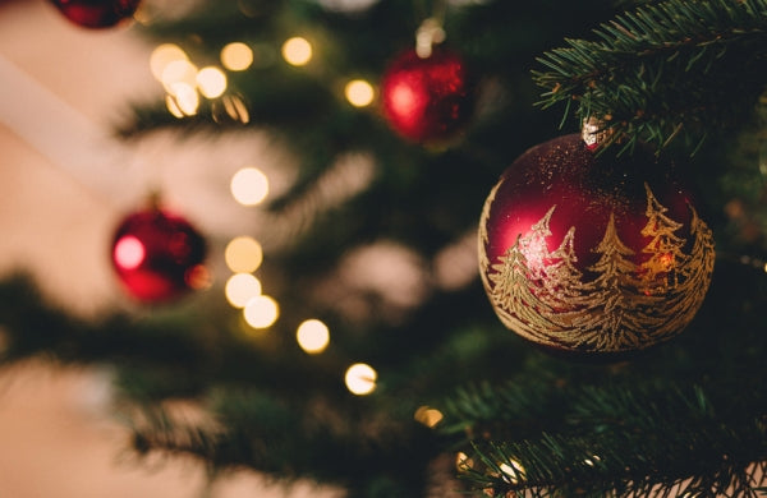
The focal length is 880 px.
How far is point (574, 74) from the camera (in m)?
0.289
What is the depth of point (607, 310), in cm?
29.7
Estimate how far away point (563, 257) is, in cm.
29.4
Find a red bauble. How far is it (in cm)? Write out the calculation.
Position in the image: (592, 249)
Opposite edges: (482, 213), (707, 287)
Apparent size = √((707 − 482)² + (287 − 213)²) = 237 px
Actual size ≈ 8.0 cm
Depth = focal length × actual size ÷ apparent size = 880 × 8.0 ÷ 237 = 29.7 cm
